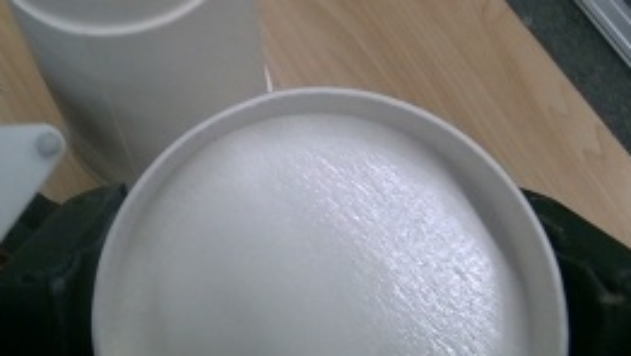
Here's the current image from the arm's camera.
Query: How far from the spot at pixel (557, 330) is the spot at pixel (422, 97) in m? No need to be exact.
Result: It's about 0.33 m.
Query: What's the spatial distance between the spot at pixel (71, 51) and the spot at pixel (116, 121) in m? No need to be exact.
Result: Around 0.03 m.
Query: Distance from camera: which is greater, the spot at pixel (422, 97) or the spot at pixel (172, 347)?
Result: The spot at pixel (422, 97).
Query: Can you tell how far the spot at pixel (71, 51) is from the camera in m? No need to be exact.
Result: Roughly 0.13 m from the viewpoint.
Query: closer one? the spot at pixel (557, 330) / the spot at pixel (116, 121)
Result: The nearer one is the spot at pixel (557, 330).
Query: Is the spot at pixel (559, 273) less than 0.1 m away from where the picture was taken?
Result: Yes
